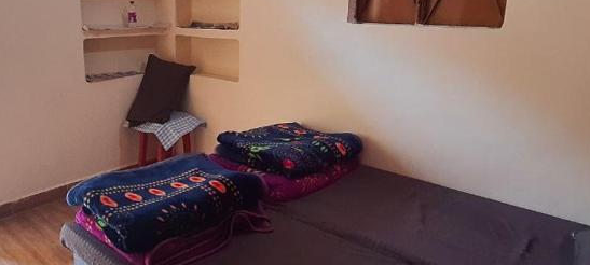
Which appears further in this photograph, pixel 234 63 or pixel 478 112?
pixel 234 63

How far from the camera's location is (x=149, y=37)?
3624 millimetres

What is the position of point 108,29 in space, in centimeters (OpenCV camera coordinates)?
(-142, -78, 309)

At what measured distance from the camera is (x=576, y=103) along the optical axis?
2.05 metres

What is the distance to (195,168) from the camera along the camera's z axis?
6.65 ft

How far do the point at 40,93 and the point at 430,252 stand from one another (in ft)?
8.39

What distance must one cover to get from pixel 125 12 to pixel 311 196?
7.53 ft

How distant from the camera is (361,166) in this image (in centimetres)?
261

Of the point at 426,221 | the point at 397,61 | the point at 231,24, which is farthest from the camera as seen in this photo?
the point at 231,24

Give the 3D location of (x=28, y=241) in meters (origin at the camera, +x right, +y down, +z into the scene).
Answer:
(-1.63, 0.67, 2.50)

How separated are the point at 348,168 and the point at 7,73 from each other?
87.0 inches

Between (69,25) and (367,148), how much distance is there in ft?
7.11

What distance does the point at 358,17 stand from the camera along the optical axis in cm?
261

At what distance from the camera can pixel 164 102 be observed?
3.32 meters

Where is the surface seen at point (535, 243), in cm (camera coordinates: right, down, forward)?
(89, 42, 189)

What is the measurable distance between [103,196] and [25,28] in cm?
171

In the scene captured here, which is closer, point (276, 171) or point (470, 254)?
point (470, 254)

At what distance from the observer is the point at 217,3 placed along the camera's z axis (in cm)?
339

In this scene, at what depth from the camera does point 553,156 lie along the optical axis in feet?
7.01

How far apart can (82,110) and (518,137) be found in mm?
2735

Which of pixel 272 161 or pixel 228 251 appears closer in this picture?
pixel 228 251

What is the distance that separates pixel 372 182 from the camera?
2.38m

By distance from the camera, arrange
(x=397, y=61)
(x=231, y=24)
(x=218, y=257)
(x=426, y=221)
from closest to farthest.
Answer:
(x=218, y=257) → (x=426, y=221) → (x=397, y=61) → (x=231, y=24)
